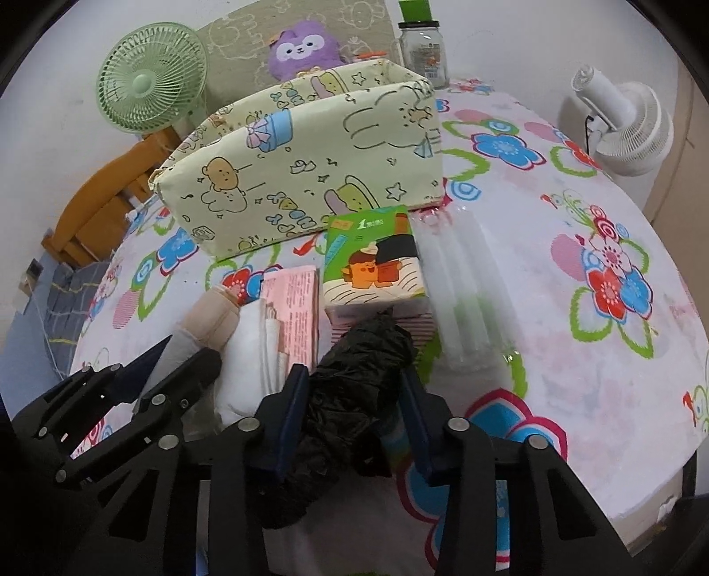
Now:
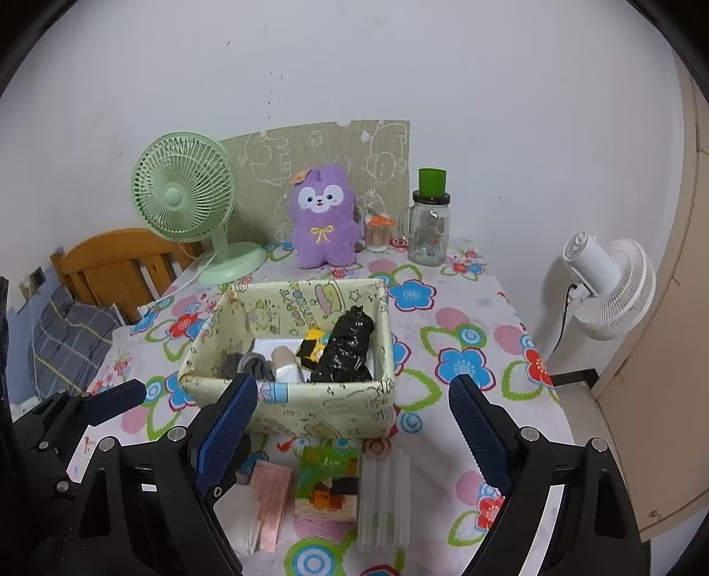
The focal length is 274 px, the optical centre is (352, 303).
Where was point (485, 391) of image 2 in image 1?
[538, 165]
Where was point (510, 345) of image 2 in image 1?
[546, 135]
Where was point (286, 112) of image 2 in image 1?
out of view
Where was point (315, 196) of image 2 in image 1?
[294, 47]
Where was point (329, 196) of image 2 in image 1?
[309, 43]
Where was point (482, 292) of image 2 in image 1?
[497, 101]
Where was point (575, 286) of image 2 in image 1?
[591, 118]
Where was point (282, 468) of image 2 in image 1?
[302, 269]
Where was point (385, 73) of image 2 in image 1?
out of view
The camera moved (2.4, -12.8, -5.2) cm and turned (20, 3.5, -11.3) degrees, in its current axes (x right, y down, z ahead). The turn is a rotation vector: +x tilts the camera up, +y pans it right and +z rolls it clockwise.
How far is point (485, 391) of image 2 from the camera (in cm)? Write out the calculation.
Match in image 1: (538, 165)
Lens distortion: too large to triangulate
Depth ≈ 28.5 cm
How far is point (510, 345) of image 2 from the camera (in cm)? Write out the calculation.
Match in image 1: (546, 135)
Lens distortion: too large to triangulate
Depth ≈ 33.9 cm
